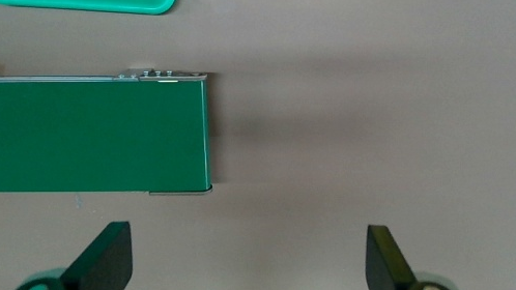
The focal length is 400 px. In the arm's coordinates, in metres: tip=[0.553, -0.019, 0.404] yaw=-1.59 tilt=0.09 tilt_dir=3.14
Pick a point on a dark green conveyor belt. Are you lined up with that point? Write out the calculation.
Dark green conveyor belt: pixel (75, 134)
Going straight down, the gripper lands at: (268, 71)
Gap right in the picture ~ -0.246 m
Gap up in the picture ~ -0.065 m
Picture right, in the arm's axes = (cos(yaw), sin(yaw)) = (cos(-1.59), sin(-1.59)) = (-0.019, -1.000)
Picture up, in the arm's axes = (-sin(yaw), cos(yaw)) = (1.000, -0.019)
Move = gap right * picture right + gap up * picture up = -0.246 * (-0.019, -1.000) + (-0.065) * (1.000, -0.019) = (-0.060, 0.247) m
Target = tip + move = (0.553, -0.019) + (-0.060, 0.247) = (0.493, 0.228) m
Distance to move = sqrt((-0.060)**2 + 0.247**2) = 0.254 m
Lined up (within 0.02 m)? 0.254 >= 0.02, so no
